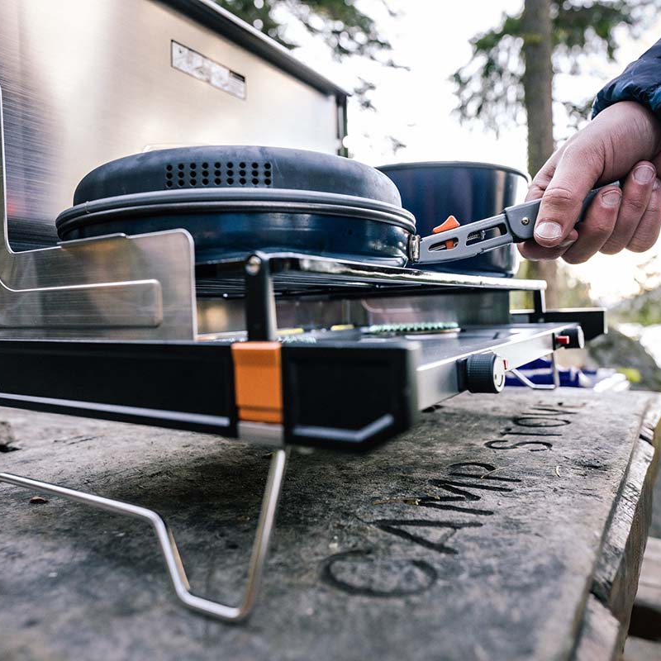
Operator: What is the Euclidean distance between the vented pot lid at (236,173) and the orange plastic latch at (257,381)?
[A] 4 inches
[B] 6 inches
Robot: B
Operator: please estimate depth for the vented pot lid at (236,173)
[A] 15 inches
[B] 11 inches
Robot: A
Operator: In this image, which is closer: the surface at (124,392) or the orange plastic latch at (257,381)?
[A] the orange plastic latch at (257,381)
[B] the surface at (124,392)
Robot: A
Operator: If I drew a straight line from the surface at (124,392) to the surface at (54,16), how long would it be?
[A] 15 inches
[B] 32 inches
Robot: A
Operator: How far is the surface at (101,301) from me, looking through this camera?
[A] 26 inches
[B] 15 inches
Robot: B
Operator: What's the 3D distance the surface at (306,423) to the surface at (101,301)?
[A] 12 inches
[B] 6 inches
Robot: B
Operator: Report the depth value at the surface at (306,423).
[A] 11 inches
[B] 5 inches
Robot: A
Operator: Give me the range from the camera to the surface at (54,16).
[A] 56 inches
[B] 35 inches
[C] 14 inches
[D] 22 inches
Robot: D
